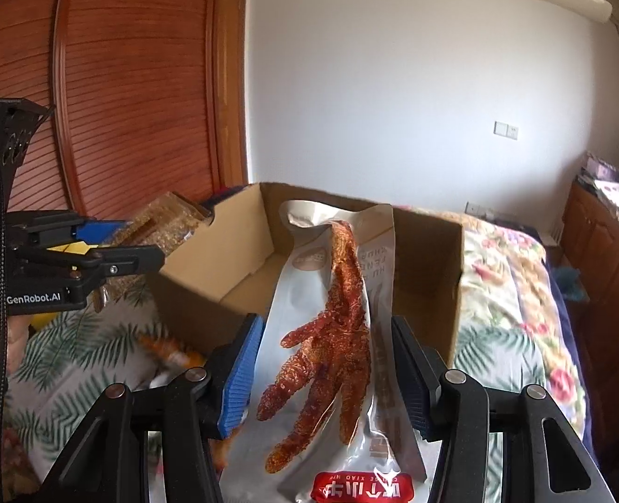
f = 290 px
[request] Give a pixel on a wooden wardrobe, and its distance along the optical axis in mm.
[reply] (113, 100), 677 mm
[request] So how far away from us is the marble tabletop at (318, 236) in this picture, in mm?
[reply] The camera can't see the marble tabletop from here.
